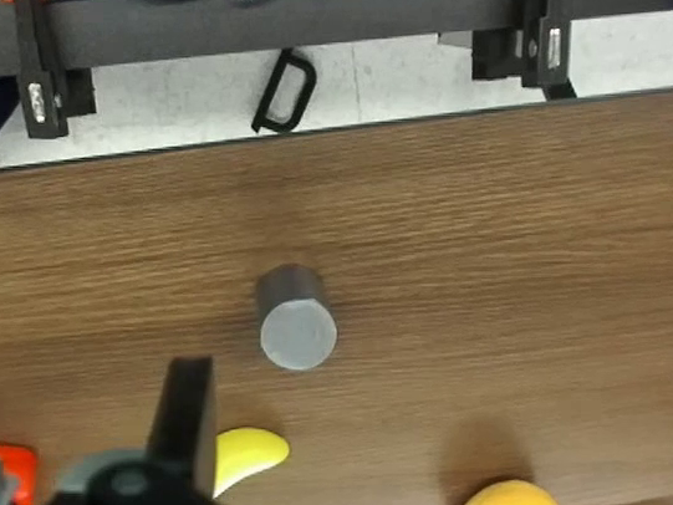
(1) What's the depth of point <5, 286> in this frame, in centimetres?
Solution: 54.4 cm
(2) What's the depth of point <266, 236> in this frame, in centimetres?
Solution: 55.2 cm
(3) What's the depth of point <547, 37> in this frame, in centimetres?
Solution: 51.3 cm
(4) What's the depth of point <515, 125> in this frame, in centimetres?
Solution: 55.0 cm
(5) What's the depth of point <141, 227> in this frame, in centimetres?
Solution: 54.2 cm
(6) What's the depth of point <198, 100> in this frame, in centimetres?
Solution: 123.9 cm
